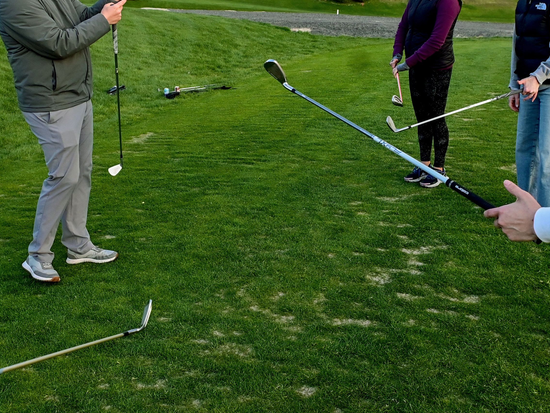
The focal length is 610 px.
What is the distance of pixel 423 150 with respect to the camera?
7.03 meters

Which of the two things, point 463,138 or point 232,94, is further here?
point 232,94

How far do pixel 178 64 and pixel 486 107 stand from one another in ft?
30.6

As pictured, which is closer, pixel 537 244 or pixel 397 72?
pixel 537 244

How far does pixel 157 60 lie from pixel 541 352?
15423mm

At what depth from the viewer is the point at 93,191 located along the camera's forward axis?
23.9 feet

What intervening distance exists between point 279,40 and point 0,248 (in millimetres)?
18546

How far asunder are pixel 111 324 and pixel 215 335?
0.74m

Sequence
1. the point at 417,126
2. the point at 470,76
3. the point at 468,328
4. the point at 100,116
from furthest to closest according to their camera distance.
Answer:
the point at 470,76 > the point at 100,116 > the point at 417,126 > the point at 468,328

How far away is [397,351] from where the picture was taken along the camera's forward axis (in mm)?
3732

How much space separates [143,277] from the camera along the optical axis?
490 centimetres

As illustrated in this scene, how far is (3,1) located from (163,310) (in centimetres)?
246

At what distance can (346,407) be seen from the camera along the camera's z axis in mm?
3248

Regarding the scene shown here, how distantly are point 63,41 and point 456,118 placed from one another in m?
7.81

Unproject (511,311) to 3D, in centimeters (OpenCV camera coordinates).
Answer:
(164, 72, 412)

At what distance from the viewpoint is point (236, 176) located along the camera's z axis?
7641 millimetres

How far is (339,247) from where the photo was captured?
5346 mm

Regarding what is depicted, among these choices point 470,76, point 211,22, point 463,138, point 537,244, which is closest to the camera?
point 537,244

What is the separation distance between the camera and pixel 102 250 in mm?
5269

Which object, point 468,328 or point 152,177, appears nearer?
point 468,328

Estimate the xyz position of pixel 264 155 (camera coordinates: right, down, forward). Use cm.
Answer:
(-15, -73, 861)

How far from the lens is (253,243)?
5513mm

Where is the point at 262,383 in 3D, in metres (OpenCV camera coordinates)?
(-0.07, 0.99, 3.49)
